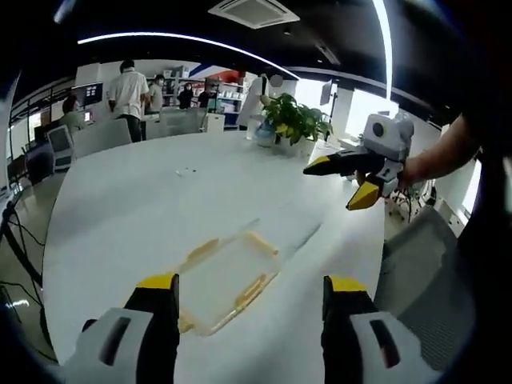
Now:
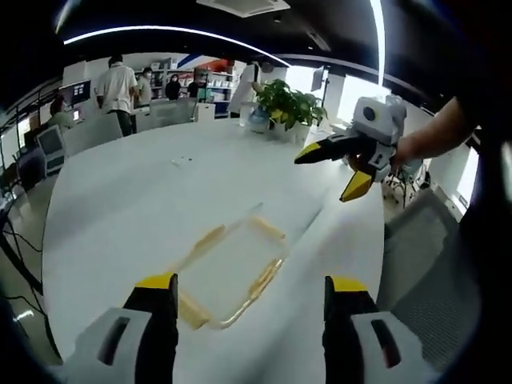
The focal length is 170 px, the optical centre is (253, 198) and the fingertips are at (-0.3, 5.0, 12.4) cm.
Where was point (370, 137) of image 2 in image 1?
[379, 154]
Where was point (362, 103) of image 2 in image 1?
[372, 120]
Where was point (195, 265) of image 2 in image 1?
[187, 274]
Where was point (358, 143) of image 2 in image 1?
[366, 159]
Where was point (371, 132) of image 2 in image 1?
[380, 149]
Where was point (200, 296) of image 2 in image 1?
[188, 304]
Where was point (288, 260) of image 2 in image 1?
[279, 275]
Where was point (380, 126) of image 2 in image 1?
[388, 142]
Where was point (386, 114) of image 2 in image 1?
[394, 131]
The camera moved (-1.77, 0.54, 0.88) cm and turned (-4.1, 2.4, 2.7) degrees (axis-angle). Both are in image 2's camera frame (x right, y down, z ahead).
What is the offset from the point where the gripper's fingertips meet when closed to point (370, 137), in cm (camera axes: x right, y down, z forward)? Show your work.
In image 1: (379, 154)
Lens distortion: too large to triangulate
Depth by eye ~ 20.4 cm
Right of the camera ~ 18.2 cm
Down from the camera ~ -9.5 cm
Offset = (right, down, depth) - fingertips = (18.2, -9.5, 20.4) - (-0.3, 5.0, 12.4) = (18.5, -14.5, 8.0) cm
Between the fingers? no
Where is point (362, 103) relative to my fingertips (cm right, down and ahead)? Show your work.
In image 1: (372, 120)
Lens distortion: too large to triangulate
Depth by eye ~ 18.2 cm
Right of the camera ~ 16.2 cm
Down from the camera ~ -14.0 cm
Offset = (right, down, depth) - fingertips = (16.2, -14.0, 18.2) - (-0.3, 5.0, 12.4) = (16.5, -19.0, 5.8) cm
Between the fingers? no
